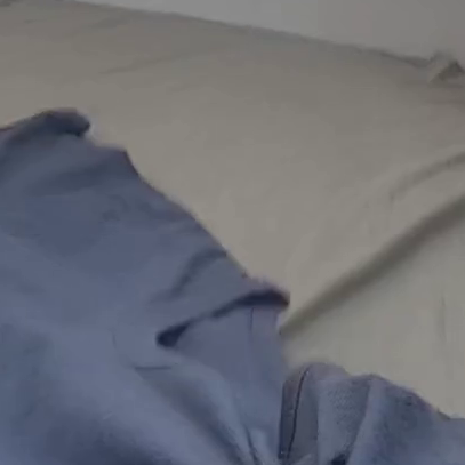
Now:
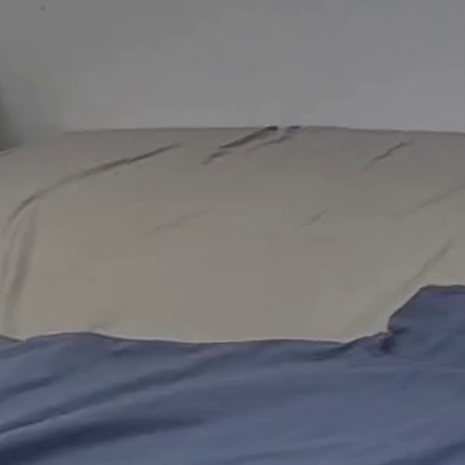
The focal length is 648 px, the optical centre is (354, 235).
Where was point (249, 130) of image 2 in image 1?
out of view
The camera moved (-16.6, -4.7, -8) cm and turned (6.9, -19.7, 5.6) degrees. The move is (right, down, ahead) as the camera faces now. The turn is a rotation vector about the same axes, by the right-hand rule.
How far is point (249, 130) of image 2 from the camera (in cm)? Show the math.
In image 1: out of view, so can't triangulate
Depth by eye ≈ 155.8 cm
